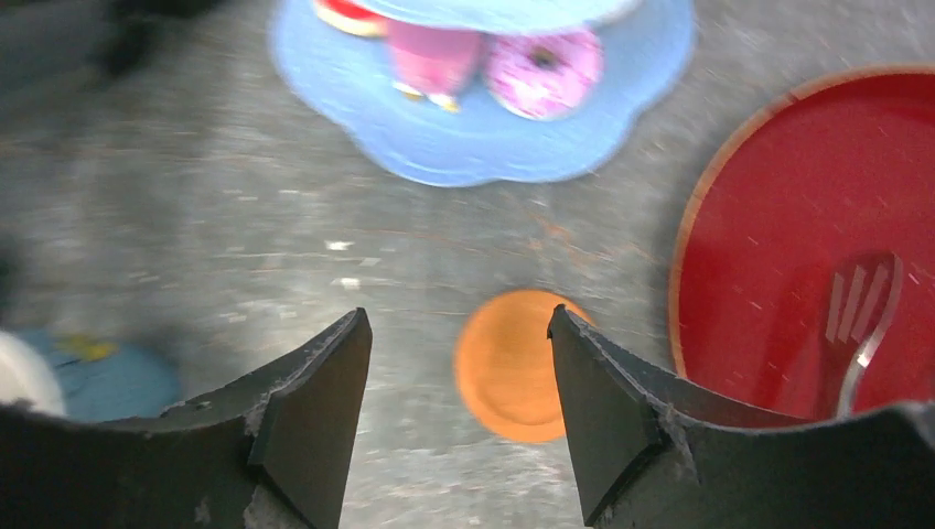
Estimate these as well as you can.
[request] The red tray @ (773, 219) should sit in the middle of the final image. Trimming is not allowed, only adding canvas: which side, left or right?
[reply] Right
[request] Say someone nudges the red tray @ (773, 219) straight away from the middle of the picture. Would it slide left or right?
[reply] Right
